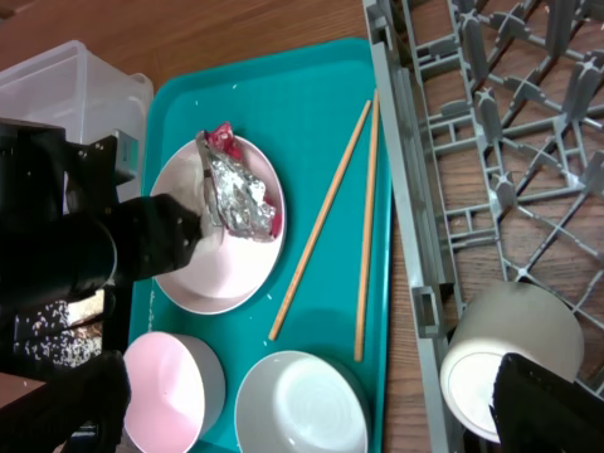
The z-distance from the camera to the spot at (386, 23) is 0.273 meters.
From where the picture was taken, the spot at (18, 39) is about 0.707 meters away.
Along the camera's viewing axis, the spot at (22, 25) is 0.707 meters out.
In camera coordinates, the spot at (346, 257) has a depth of 0.364 meters.
